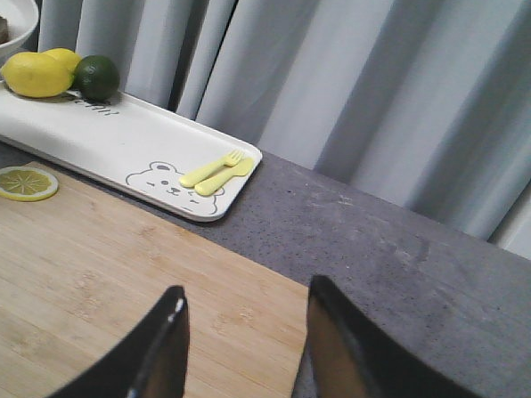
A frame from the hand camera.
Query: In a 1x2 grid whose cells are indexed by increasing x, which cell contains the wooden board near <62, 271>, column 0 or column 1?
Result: column 0
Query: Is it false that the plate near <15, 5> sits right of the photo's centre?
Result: yes
